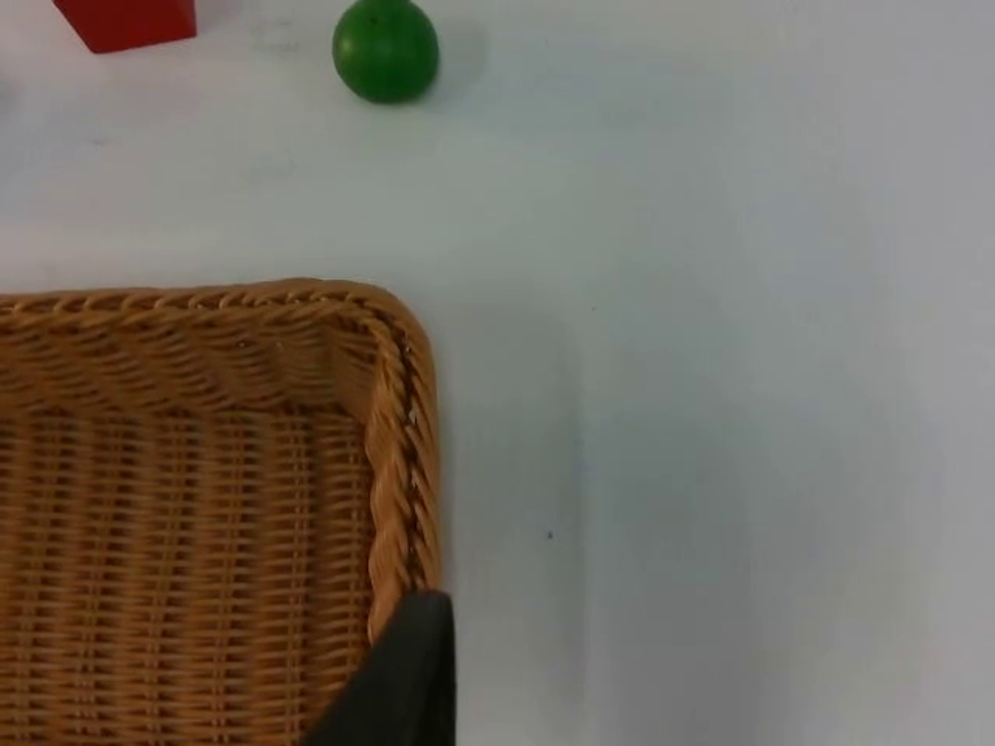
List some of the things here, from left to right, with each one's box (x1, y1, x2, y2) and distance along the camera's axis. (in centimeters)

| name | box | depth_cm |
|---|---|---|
| brown wicker basket | [0, 280, 438, 746] | 36.6 |
| green ball | [333, 0, 440, 103] | 39.4 |

